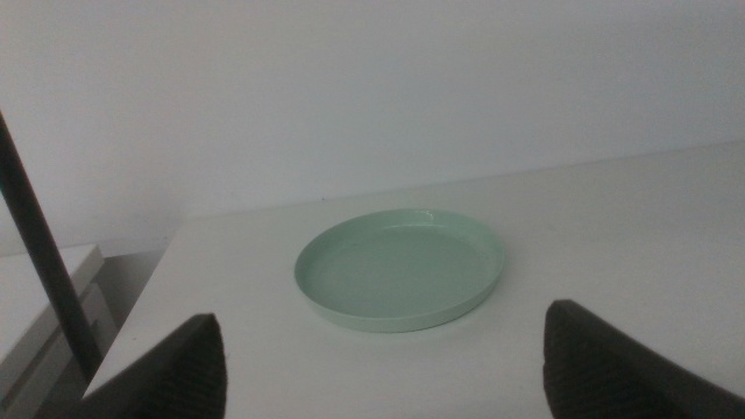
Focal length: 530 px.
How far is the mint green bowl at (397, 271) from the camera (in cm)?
45.7
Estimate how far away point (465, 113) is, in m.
0.597
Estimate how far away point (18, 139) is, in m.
0.586
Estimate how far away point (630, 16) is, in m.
0.558
